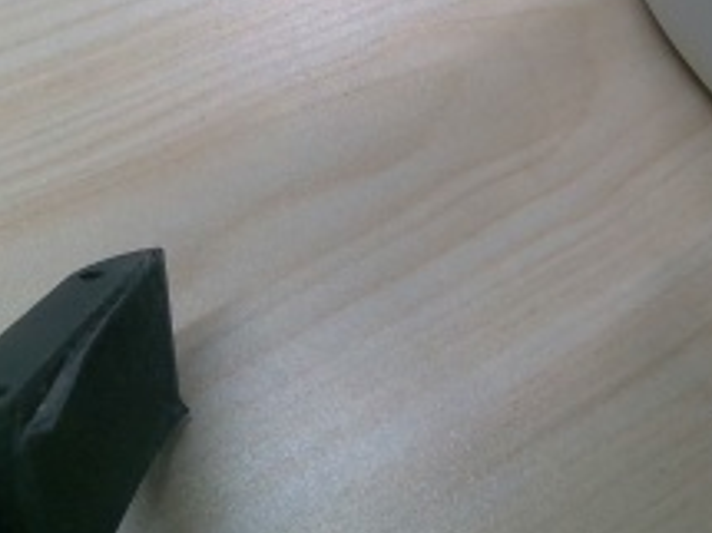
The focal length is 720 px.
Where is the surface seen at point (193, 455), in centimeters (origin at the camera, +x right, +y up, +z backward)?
(-2.4, -2.8, -10.8)

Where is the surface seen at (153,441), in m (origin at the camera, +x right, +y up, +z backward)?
(-0.027, -0.023, -0.097)

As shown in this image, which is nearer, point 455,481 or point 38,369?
point 38,369

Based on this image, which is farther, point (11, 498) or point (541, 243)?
point (541, 243)

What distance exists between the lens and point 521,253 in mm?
122

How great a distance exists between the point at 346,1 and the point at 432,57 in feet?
0.076

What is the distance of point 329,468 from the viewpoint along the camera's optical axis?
10.6cm

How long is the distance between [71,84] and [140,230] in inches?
1.46

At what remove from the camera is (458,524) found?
0.336 ft

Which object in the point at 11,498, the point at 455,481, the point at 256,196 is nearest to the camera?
the point at 11,498

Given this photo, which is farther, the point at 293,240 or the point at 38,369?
the point at 293,240

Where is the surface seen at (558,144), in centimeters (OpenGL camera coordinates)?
(3.7, 2.3, -13.1)

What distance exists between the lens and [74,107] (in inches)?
5.39

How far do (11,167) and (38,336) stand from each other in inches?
2.75

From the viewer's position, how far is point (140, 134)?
0.439 ft

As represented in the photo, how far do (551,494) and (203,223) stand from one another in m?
0.071

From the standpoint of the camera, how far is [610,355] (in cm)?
11.3

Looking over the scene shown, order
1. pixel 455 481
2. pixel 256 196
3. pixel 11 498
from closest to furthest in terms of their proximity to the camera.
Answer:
pixel 11 498, pixel 455 481, pixel 256 196

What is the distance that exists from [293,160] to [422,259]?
3.0cm

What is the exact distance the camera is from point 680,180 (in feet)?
0.418

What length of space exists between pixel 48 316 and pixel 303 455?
0.045 m

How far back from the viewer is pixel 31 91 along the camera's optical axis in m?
0.139

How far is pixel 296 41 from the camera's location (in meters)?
0.143
